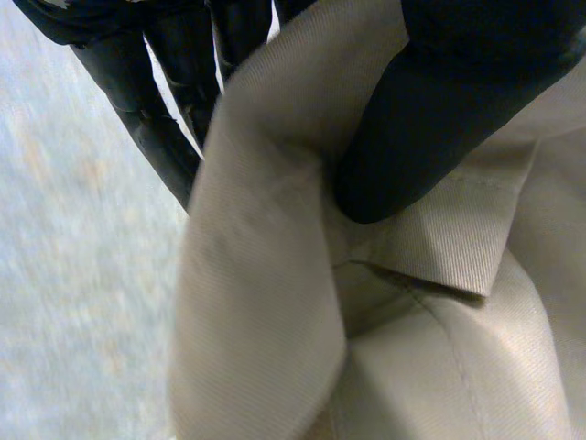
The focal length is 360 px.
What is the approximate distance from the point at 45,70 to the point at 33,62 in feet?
0.048

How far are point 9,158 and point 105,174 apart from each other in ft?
0.364

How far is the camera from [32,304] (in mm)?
467

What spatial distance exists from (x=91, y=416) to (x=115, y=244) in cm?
24.2

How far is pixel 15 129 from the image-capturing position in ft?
1.482

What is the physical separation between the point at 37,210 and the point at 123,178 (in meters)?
0.112

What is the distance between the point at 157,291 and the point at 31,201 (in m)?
0.198

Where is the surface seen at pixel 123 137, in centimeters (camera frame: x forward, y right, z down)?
(49.3, -23.5, -11.9)

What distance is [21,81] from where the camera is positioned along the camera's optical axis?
0.452 metres

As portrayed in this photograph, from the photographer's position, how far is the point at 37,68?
45.6 cm

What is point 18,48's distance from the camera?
0.449 m

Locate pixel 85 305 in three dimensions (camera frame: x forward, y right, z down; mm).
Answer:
(487, -284, 113)

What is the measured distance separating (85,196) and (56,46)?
197 mm

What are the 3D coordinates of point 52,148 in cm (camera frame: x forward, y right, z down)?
(46.6, -31.5, -9.7)

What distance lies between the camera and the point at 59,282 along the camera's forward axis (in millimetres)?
475

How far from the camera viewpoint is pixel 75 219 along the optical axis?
1.569 ft

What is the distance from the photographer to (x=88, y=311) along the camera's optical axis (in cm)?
48.9

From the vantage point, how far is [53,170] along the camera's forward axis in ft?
1.531
